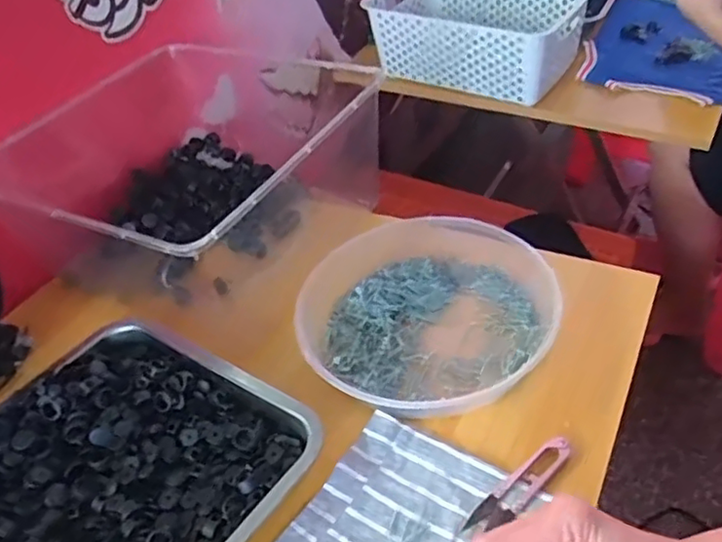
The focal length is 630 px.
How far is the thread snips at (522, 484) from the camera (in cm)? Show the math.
Opposite edges: (463, 532), (565, 438)
Real span ≈ 10.1 cm
Apparent span = √((565 − 463)² + (532 − 438)²) = 139 px
Distance from the camera = focal length × real span / apparent span = 630 × 10.1 / 139 = 45.8 cm
